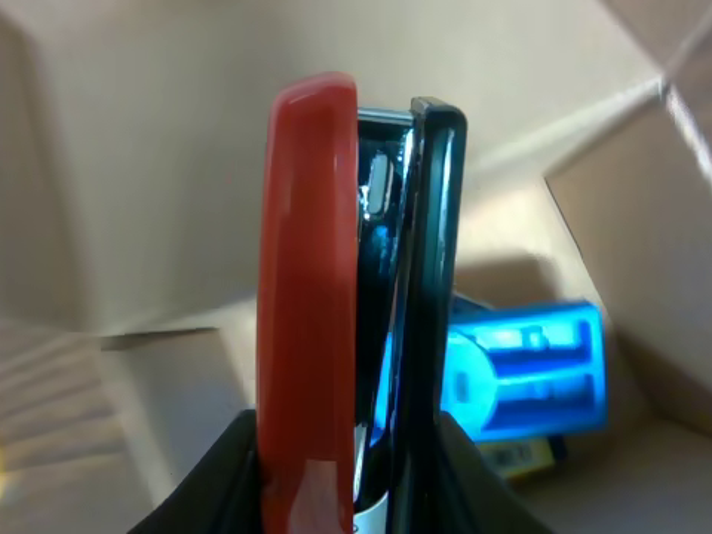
A straight line from the spot at (697, 39) to the box wall at (160, 177) would be 288 millimeters long.
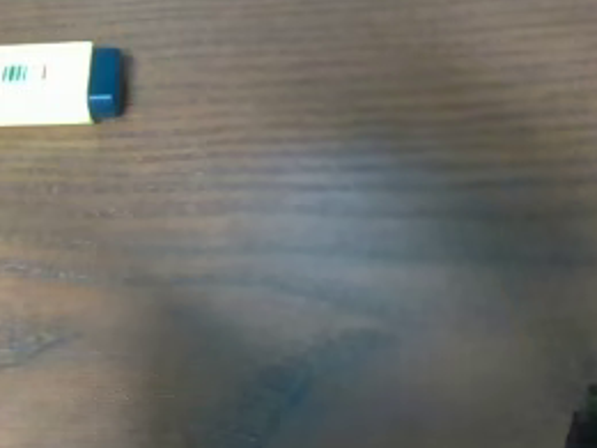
A straight line from the spot at (432, 253) to the spot at (47, 19) would be 143 millimeters long.
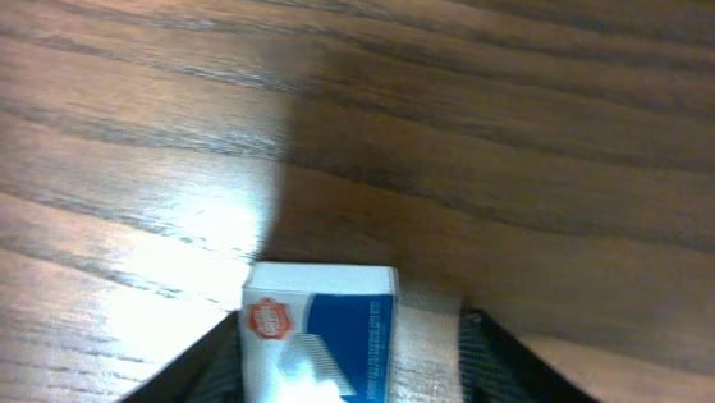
A straight line from the small carton at (320, 334) to the spot at (633, 12) would be 87 millimeters long.
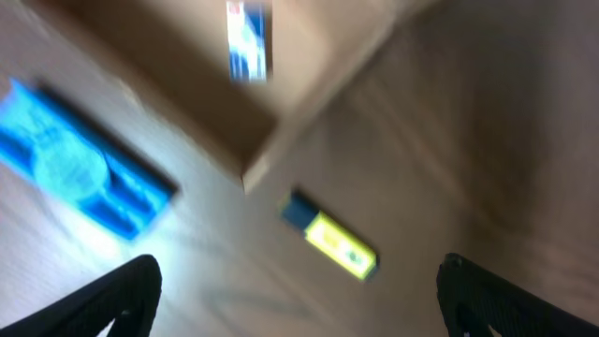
A straight line from the yellow-and-blue marker at (333, 244) to the spot at (102, 192) would be 209 millimeters long.
